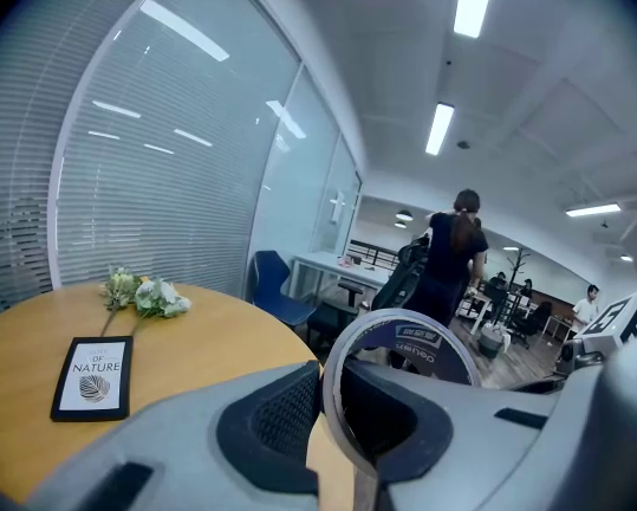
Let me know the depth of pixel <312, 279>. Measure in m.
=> Close to 2.572 metres.
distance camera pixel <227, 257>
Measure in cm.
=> Estimated at 111.1 centimetres.
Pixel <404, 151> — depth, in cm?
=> 343.0 centimetres or so.
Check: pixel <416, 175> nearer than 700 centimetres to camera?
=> Yes.
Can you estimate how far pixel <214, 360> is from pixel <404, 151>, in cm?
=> I'd say 451.2 centimetres.
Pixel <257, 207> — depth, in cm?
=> It's 124.3 centimetres away.
